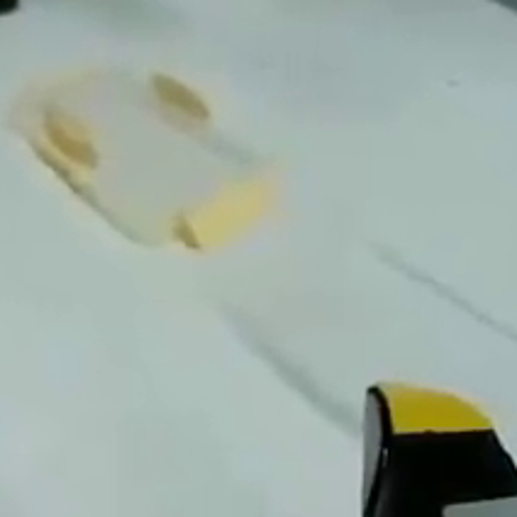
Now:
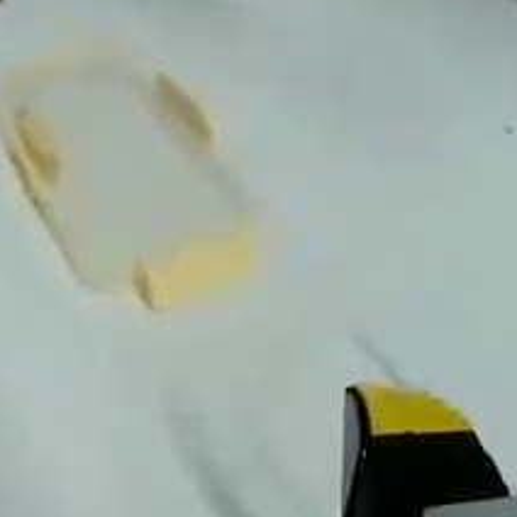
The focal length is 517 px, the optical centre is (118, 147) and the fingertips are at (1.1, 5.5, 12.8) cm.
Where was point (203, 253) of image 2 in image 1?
[231, 203]
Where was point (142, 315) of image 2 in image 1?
[189, 257]
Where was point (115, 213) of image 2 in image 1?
[147, 184]
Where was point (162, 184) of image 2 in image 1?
[179, 157]
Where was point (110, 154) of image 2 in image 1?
[129, 142]
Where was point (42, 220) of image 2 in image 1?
[83, 199]
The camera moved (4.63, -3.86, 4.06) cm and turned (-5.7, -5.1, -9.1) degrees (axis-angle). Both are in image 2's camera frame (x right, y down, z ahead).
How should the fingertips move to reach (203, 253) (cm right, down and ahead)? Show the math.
In image 1: (231, 203)
Lens distortion: small
With the camera's turn undone = (231, 203) rotated by (5.7, 5.1, 9.1) degrees = (273, 173)
Shift in y = 173 − 253 = -80 px
Pixels from centre = 173 − 147 = 26 px
Depth = (focal length × move down − pixels from centre × move ahead) / shift = (517 × (-3.86) − 26 × 4.06) / (-80) = (-1995.62 − 105.56) / (-80) = -2101.18 / (-80) = 26.3 cm
Right of the camera = (x − centre x) × depth / focal length = (203 − 118) × 26.3 / 517 = 4.3 cm
Down from the camera = (y − centre y) × depth / focal length = (253 − 147) × 26.3 / 517 = 5.4 cm
From the fingertips = (right, down, depth) − fingertips = (4.3, 5.4, 26.3) − (1.1, 5.5, 12.8) = (3.2, -0.1, 13.5) cm
Would closing now pinch that exact spot? no
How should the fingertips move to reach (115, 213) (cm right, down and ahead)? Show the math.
In image 1: (147, 184)
Lens distortion: small
With the camera's turn undone = (147, 184) rotated by (5.7, 5.1, 9.1) degrees = (191, 141)
Shift in x = 191 − 115 = 76 px
Pixels from centre = 191 − 118 = 73 px
Depth = (focal length × move right − pixels from centre × move ahead) / shift = (517 × 4.63 − 73 × 4.06) / 76 = (2393.71 − 296.38) / 76 = 2097.33 / 76 = 27.6 cm
Right of the camera = (x − centre x) × depth / focal length = (115 − 118) × 27.6 / 517 = -0.2 cm
Down from the camera = (y − centre y) × depth / focal length = (213 − 147) × 27.6 / 517 = 3.5 cm
From the fingertips = (right, down, depth) − fingertips = (-0.2, 3.5, 27.6) − (1.1, 5.5, 12.8) = (-1.3, -2.0, 14.8) cm
Would closing now pinch that exact spot? no
